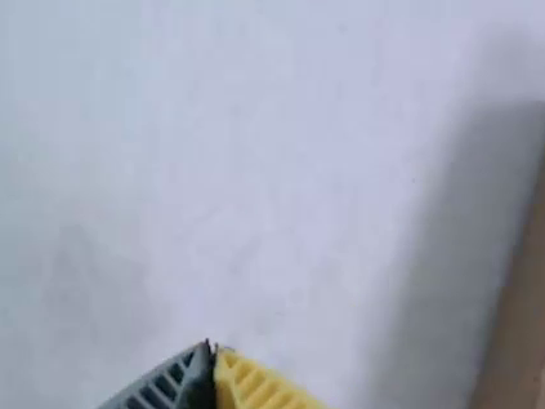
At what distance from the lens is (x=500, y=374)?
0.561ft

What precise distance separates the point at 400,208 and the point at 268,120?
0.163 ft

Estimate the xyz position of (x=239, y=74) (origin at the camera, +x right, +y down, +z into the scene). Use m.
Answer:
(-0.011, -0.040, 0.185)

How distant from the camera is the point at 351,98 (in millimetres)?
192

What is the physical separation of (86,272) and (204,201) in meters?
0.040

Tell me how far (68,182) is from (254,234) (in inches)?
2.20

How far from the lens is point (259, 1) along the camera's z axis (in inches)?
7.53

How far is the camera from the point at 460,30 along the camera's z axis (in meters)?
0.205

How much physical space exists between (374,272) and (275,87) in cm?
6.5

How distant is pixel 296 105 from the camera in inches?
7.37

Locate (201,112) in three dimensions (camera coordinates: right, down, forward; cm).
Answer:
(-2.2, -2.8, 17.9)

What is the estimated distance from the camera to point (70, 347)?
155 millimetres

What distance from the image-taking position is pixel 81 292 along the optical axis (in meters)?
0.159

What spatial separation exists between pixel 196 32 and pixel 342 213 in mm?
72

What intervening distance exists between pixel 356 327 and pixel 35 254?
95 mm

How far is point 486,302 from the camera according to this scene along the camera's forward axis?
0.188m

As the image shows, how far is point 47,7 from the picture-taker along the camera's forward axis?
17.4cm

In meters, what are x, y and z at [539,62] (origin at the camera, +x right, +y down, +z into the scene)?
(0.090, -0.048, 0.210)
